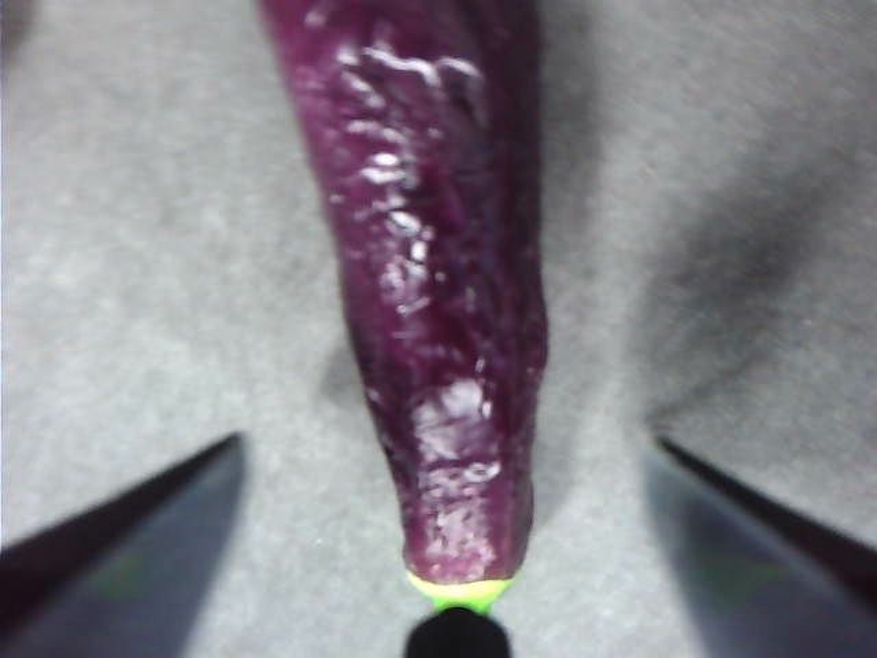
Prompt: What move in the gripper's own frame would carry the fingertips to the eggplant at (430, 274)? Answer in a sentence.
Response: That's 3 mm to the left, 44 mm up and 19 mm back.

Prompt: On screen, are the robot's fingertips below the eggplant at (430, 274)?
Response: Yes.

